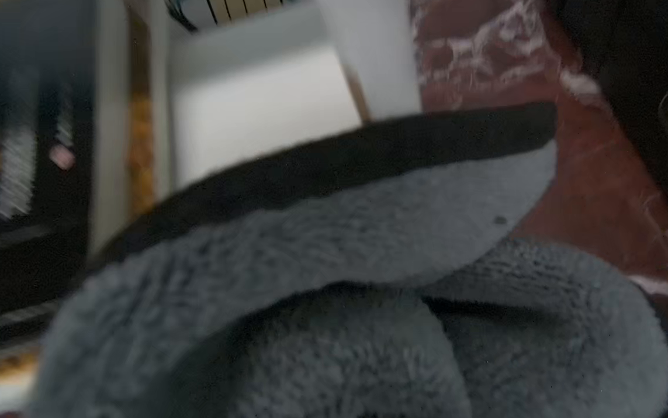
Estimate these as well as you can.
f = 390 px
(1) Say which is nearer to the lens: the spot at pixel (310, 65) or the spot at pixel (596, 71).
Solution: the spot at pixel (310, 65)
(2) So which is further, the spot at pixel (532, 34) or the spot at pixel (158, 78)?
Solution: the spot at pixel (532, 34)
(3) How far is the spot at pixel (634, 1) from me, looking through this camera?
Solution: about 195 millimeters
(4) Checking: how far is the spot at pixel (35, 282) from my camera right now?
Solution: about 146 millimeters
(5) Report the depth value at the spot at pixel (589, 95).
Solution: about 275 millimeters
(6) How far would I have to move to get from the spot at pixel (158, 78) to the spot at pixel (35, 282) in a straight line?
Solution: about 93 millimeters
